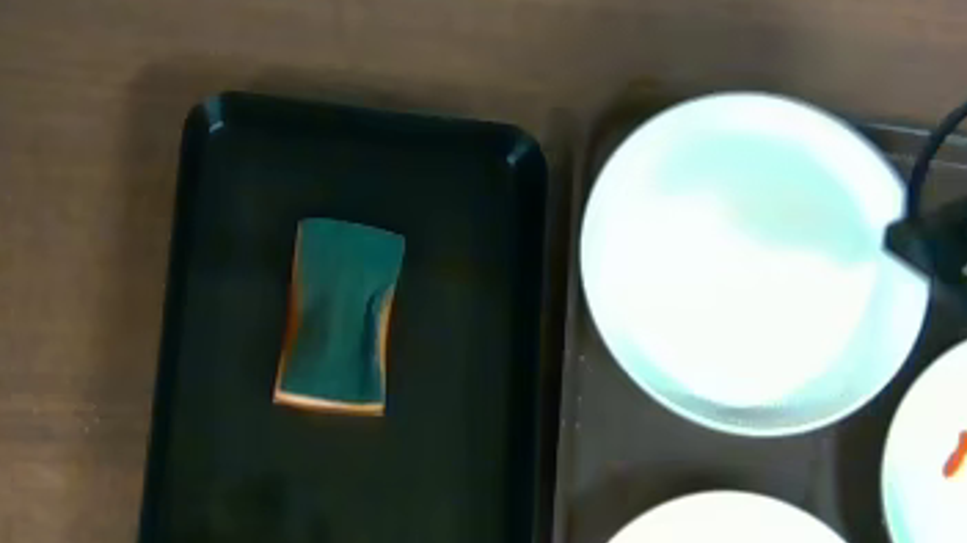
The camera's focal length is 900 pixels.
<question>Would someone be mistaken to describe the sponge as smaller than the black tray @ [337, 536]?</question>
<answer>no</answer>
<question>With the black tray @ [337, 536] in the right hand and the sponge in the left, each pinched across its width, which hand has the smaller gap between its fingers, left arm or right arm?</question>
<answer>left arm</answer>
